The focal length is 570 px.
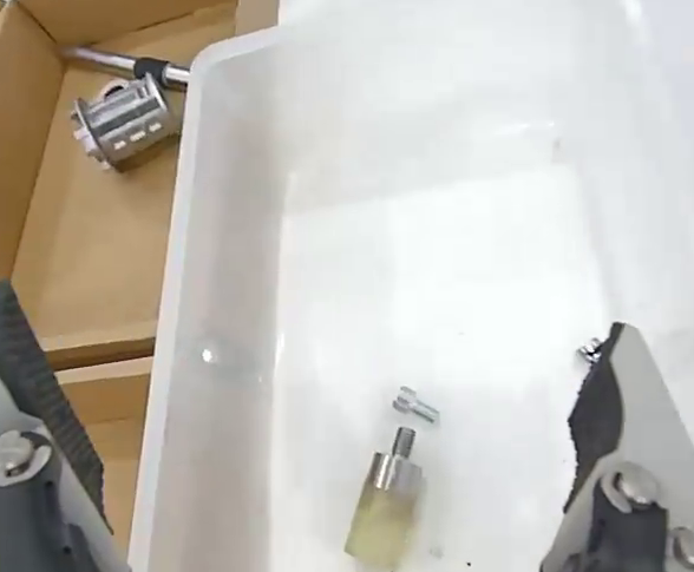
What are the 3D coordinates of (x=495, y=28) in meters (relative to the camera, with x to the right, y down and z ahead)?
(0.074, -0.128, 0.287)

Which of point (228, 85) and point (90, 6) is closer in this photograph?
point (228, 85)

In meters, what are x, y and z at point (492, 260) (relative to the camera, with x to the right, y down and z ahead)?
(0.076, -0.013, 0.301)

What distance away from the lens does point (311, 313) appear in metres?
0.317

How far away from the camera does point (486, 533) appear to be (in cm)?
24.8

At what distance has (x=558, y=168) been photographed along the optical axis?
311 millimetres

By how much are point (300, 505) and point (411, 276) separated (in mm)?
132

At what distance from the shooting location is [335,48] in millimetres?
291

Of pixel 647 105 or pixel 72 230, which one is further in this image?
pixel 72 230

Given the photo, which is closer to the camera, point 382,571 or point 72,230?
point 382,571

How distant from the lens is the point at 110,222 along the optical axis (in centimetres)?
39.4

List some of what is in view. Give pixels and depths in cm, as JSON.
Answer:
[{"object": "tiny silver screw", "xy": [414, 406], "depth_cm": 27.3}, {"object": "shallow white plastic tray", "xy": [197, 231], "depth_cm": 25.4}, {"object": "threaded stud", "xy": [388, 501], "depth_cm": 24.2}]

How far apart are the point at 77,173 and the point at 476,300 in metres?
0.318

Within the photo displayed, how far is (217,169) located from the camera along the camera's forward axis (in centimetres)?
28.2

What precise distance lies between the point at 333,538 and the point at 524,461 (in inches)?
3.76

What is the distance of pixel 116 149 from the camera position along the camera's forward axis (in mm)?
385

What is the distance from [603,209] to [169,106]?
0.939 ft

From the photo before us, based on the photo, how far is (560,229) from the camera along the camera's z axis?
0.977 feet
